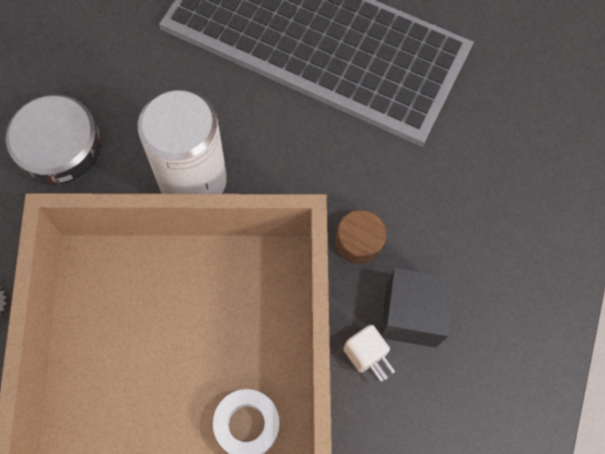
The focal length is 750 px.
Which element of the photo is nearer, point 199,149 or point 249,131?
point 199,149

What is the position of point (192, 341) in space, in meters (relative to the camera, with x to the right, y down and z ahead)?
(-0.100, 0.104, 0.676)

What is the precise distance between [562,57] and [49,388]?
60.6 cm

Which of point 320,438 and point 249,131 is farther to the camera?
point 249,131

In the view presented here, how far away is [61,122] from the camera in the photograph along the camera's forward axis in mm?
712

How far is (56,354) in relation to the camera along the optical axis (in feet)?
2.192

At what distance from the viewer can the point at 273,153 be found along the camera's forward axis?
2.446ft

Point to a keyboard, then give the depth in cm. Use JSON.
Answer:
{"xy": [335, 54], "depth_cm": 76.7}

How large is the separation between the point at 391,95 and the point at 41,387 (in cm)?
42.9

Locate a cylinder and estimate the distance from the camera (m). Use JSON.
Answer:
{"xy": [360, 236], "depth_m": 0.688}

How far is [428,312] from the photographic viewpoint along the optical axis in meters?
0.641

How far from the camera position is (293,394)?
66.2 cm

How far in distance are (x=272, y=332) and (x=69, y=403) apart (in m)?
0.188

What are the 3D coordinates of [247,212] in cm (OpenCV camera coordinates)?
(-4.8, -1.3, 65.3)

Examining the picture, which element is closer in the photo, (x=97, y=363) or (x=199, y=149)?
(x=199, y=149)

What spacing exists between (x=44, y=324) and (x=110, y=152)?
0.185 m

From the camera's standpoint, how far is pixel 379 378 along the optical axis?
0.647m

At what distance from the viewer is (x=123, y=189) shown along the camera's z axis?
0.728 metres

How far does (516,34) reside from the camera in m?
0.801
